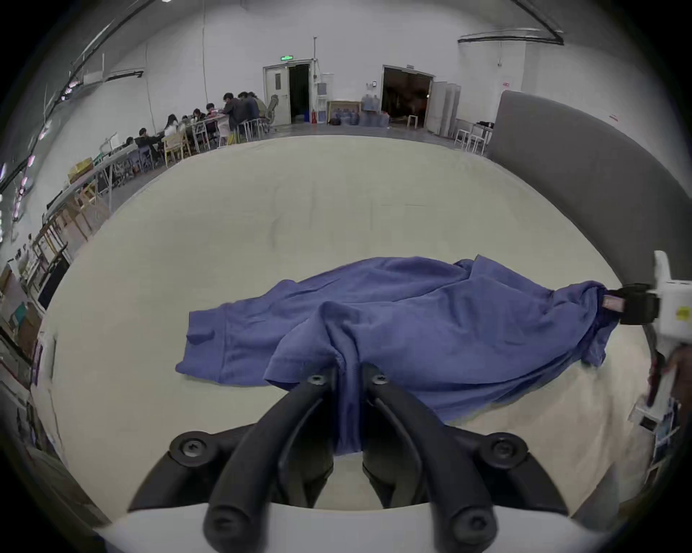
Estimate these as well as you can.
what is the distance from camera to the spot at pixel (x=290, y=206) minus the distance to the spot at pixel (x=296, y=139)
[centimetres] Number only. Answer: -49.6
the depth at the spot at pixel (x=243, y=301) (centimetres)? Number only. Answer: 21.7
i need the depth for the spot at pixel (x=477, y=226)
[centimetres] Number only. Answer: 35.4
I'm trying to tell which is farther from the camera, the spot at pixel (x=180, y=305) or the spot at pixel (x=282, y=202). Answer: spot at pixel (x=282, y=202)
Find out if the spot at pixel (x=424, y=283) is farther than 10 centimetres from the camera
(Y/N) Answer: Y
